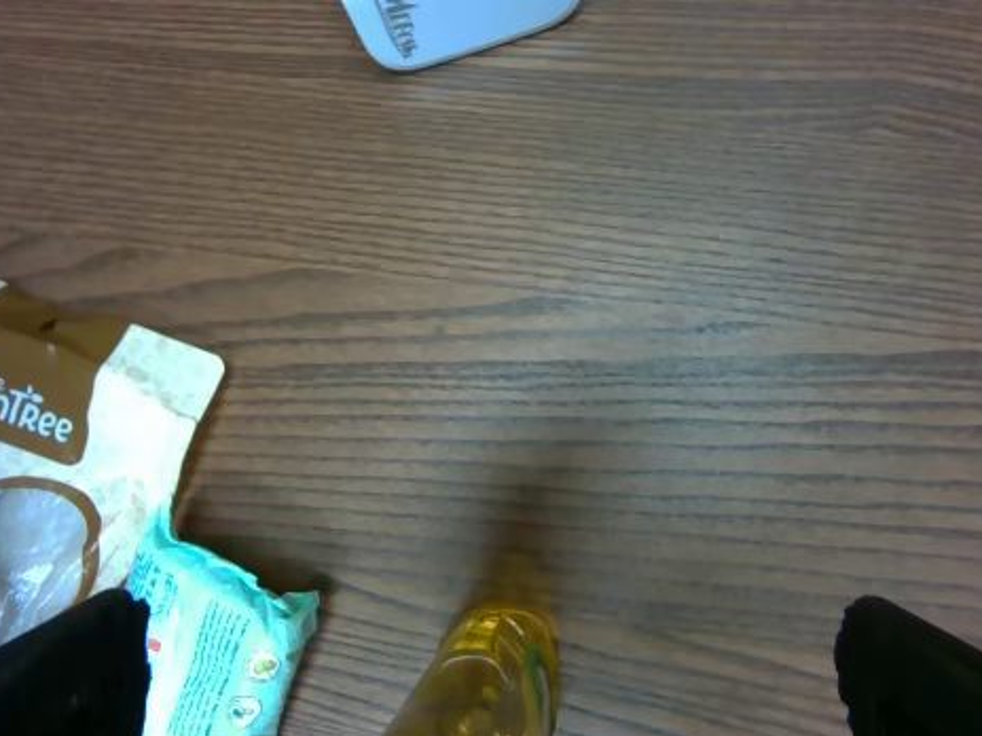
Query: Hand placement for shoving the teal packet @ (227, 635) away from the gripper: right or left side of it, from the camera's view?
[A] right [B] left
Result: [A] right
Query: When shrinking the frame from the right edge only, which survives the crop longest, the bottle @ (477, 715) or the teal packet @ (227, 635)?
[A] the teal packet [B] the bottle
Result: [A] the teal packet
